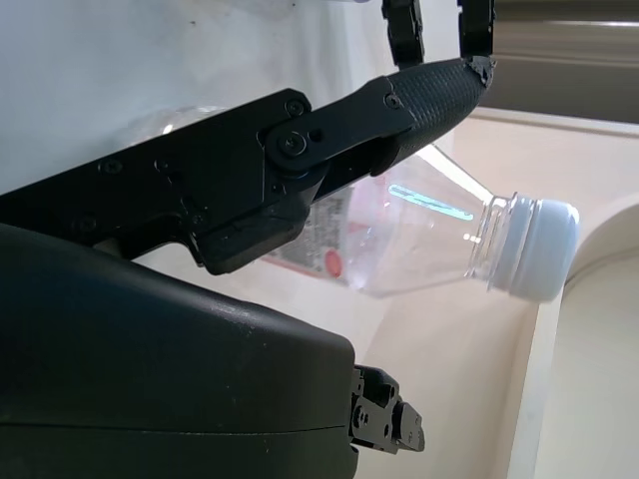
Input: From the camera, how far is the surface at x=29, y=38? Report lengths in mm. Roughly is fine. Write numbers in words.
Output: One hundred twenty-seven millimetres.
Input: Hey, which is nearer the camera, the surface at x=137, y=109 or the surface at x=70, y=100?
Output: The surface at x=70, y=100.
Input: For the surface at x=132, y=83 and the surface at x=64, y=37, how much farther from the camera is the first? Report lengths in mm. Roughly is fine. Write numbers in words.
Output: Twenty-six millimetres.
